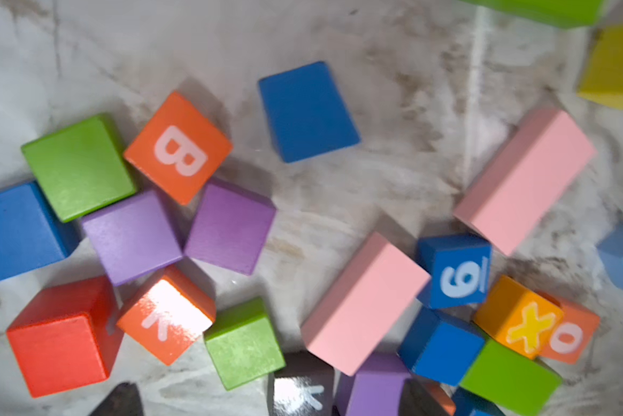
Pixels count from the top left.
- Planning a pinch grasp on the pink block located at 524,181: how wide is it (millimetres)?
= 34
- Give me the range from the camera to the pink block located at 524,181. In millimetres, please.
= 162
